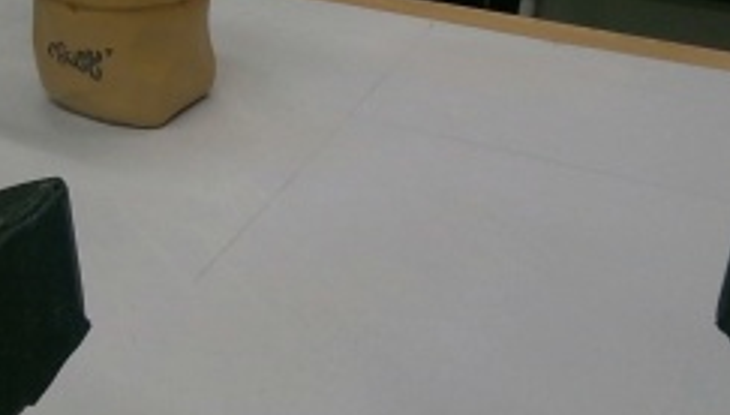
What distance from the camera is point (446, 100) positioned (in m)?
0.34

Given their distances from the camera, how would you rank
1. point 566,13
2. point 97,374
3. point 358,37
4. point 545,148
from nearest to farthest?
point 97,374 → point 545,148 → point 358,37 → point 566,13

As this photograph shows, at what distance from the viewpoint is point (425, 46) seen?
403 mm

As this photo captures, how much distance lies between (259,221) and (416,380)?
0.09 metres

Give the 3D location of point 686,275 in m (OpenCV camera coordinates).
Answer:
(0.114, 0.024, 0.236)

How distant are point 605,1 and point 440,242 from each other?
1.56 m

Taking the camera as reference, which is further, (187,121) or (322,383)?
(187,121)

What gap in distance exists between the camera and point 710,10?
4.969ft

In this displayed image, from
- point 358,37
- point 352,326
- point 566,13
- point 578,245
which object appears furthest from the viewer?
point 566,13

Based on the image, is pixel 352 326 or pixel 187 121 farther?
pixel 187 121

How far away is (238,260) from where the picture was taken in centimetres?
23.1

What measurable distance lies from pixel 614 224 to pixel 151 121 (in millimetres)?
206

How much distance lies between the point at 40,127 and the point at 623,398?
26.7 cm

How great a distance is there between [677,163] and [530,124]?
0.224ft

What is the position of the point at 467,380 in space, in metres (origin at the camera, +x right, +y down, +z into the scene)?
(0.030, 0.050, 0.194)

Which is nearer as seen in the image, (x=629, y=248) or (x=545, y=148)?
(x=629, y=248)

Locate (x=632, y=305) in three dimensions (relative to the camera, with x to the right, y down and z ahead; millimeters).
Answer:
(89, 33, 222)

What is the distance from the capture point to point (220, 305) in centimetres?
21.3

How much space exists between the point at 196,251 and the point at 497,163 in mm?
137

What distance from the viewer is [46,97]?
1.060 feet

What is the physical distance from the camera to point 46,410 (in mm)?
177

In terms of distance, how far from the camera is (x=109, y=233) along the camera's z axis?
0.24 metres

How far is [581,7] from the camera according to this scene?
163.8 centimetres
